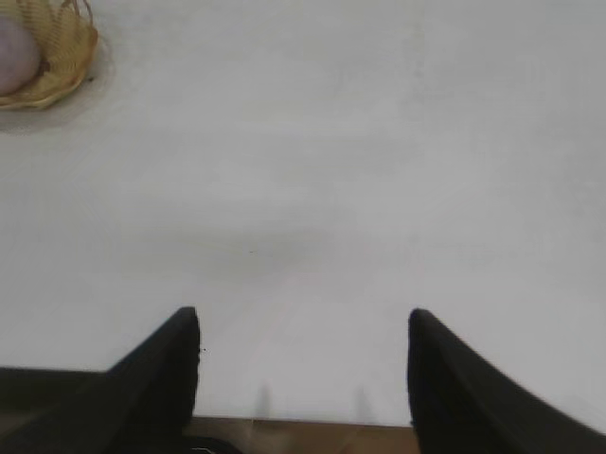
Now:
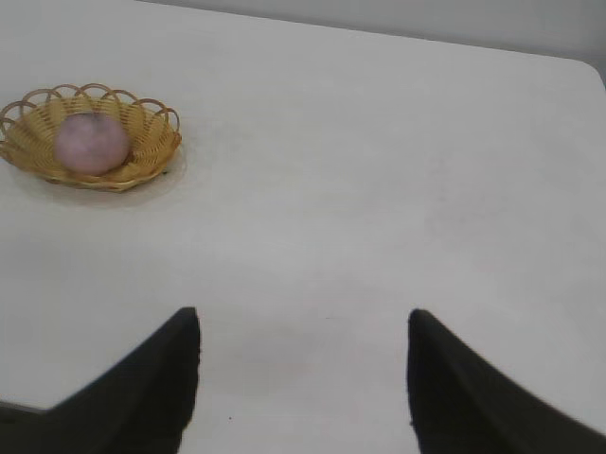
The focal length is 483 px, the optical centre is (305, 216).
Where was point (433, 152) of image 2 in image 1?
[407, 13]
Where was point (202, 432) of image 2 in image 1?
hidden
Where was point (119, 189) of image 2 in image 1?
[39, 107]
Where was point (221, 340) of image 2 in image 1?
[183, 272]
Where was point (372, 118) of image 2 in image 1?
out of view
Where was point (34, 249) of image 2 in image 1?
out of view
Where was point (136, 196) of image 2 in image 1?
[62, 112]
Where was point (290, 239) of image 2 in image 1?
[248, 145]
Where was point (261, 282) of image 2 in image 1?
[221, 200]
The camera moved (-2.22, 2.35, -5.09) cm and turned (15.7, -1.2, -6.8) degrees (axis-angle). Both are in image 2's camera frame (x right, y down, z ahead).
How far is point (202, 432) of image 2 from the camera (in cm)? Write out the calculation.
In image 1: hidden, so can't triangulate
Estimated depth ≈ 31.7 cm
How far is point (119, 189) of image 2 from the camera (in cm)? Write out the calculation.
In image 1: (39, 107)
Lens distortion: small
Corrected for the turn = (39, 107) rotated by (-15.7, 1.2, 6.8) degrees = (66, 213)
Parallax in x = 66 - 119 = -53 px
Pixels from centre = 66 - 305 = -239 px
Depth = (focal length × move right - pixels from centre × move ahead) / parallax = (483 × (-2.22) - (-239) × (-5.09)) / (-53) = (-1072.26 - 1216.51) / (-53) = -2288.77 / (-53) = 43.2 cm
